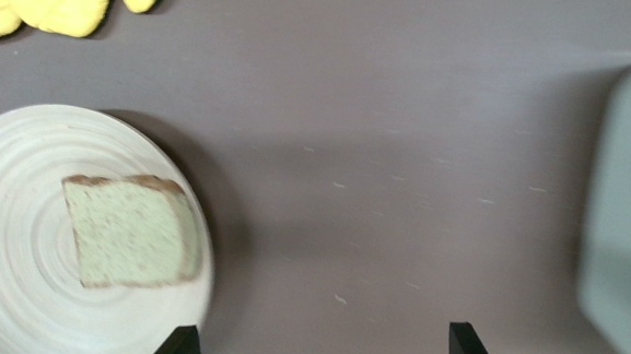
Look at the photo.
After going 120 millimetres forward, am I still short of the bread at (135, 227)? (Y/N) Y
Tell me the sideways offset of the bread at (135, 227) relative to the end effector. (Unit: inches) left by 7.8 inches
